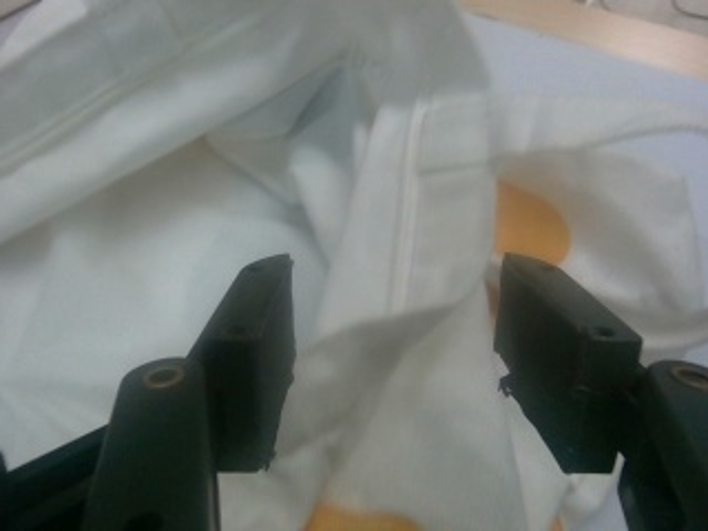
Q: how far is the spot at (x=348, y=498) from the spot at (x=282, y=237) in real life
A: Around 11.1 centimeters, point to point.
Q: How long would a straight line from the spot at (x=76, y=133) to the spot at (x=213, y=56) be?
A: Best guess: 6.4 centimeters.
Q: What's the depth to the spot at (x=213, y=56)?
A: It's roughly 19.0 centimeters from the lens.
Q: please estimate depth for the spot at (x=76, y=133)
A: Approximately 19.4 centimeters.
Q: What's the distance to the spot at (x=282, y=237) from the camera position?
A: The spot at (x=282, y=237) sits about 21.6 centimeters away.
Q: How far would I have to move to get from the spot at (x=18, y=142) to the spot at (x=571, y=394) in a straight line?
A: About 21.6 centimeters.
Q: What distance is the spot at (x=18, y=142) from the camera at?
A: 19.0 centimeters, roughly.
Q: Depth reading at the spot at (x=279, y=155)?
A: Close to 23.3 centimeters.
